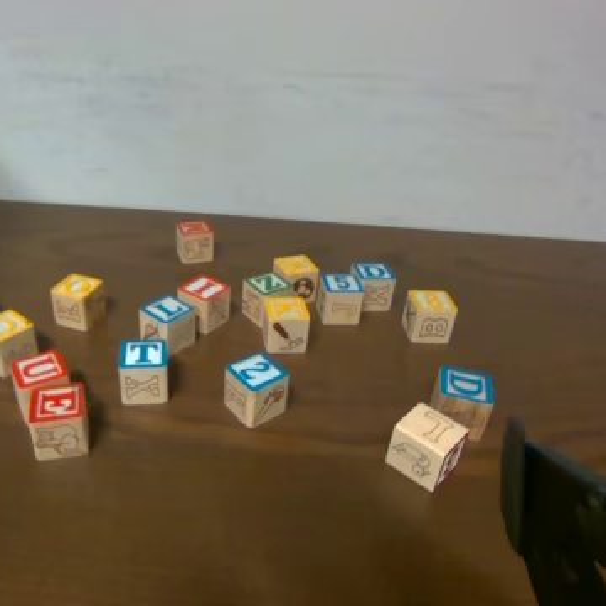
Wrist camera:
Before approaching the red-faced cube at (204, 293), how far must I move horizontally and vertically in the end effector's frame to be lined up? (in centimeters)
The in-plane displacement from the gripper axis to the red-faced cube at (204, 293) amounts to 1.7 cm left and 9.6 cm down.
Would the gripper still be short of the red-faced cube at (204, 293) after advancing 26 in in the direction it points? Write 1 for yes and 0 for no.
0
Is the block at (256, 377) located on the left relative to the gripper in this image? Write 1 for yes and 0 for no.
0
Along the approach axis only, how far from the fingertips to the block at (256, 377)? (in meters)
Estimated 0.212 m.
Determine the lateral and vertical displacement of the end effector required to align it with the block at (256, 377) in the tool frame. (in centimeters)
The alignment correction needed for the block at (256, 377) in the gripper's frame is 1.9 cm right and 11.0 cm down.
